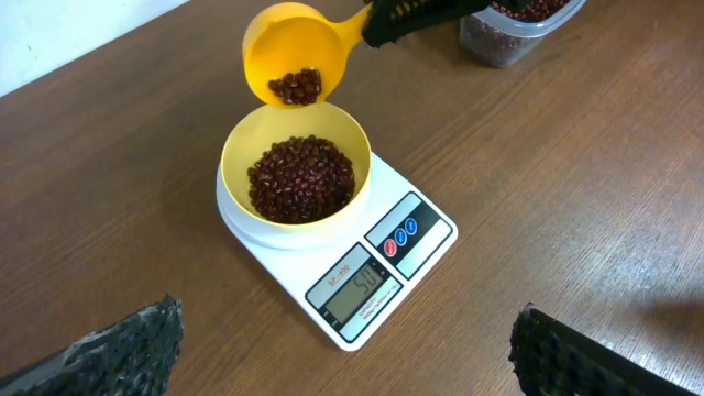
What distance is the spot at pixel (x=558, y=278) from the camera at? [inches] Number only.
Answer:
13.1
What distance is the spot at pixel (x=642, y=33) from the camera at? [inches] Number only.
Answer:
19.3
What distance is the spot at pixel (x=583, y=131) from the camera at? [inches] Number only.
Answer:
16.2
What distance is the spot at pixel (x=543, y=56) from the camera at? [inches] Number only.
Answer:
18.3
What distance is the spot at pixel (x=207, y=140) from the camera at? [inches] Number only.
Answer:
15.5
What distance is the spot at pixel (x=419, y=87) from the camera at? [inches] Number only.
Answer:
17.1
